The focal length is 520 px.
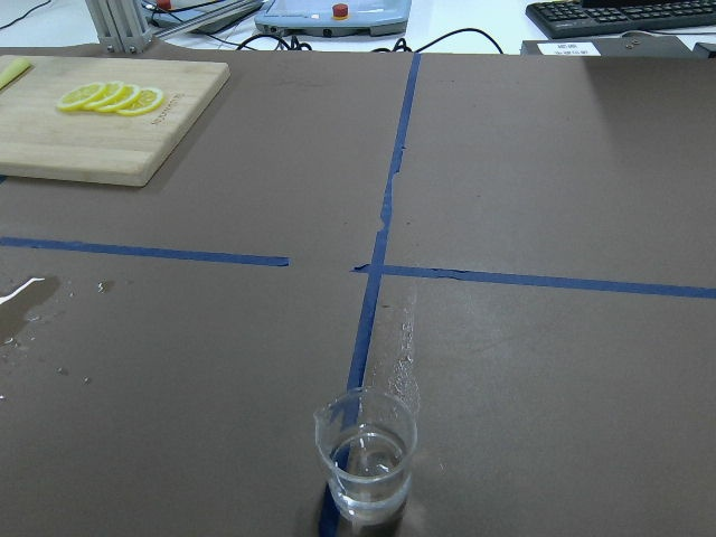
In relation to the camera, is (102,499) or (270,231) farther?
(270,231)

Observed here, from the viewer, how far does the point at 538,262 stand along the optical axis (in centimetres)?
40.9

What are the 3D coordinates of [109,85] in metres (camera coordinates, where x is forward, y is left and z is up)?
(0.597, 0.289, 0.210)

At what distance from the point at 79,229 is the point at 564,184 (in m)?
0.44

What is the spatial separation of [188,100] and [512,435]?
0.49 m

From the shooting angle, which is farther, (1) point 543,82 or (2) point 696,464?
(1) point 543,82

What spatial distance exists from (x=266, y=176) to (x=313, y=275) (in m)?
0.15

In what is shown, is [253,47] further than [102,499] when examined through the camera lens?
Yes

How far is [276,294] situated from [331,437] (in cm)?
12.7

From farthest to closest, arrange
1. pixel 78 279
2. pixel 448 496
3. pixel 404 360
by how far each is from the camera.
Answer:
pixel 78 279
pixel 404 360
pixel 448 496

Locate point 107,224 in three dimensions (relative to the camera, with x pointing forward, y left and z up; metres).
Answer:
(0.467, 0.227, 0.038)

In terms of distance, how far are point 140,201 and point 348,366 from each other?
0.27 metres

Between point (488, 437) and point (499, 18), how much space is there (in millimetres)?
942

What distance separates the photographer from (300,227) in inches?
17.77

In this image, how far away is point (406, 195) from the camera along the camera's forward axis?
0.48 m

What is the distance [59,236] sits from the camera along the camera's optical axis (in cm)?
45.7

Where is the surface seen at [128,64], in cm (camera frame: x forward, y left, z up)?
(65.8, 29.5, 25.8)

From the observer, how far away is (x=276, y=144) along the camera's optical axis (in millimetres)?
545

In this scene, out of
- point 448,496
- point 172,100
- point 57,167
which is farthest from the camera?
point 172,100

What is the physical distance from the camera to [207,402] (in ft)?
1.10

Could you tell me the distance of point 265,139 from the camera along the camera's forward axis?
555 millimetres

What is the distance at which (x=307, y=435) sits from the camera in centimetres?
31.6

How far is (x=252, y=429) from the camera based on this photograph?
32.0 cm
